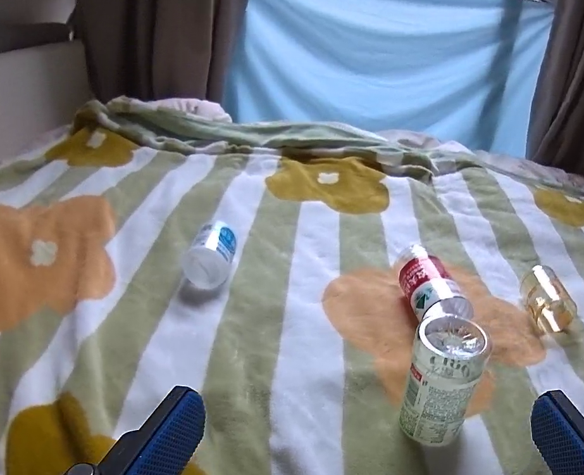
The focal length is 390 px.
Input: Which has more distance from the camera: point 314,168 or point 580,349? Return JSON.
Output: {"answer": "point 314,168"}
Input: What's the camera depth reading for point 343,131 (inches)? Return JSON.
Output: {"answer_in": 36.2}
Input: Ranking point 90,371 and point 392,230 by distance from the camera, which comes out farther? Return JSON.
Output: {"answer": "point 392,230"}
Input: Checking: how far is point 392,230 from point 186,165 (inches)? Return JSON.
Output: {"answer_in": 17.2}
Input: Point 71,78 or point 186,165: which one is nearer the camera? Return JSON.
Output: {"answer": "point 186,165"}
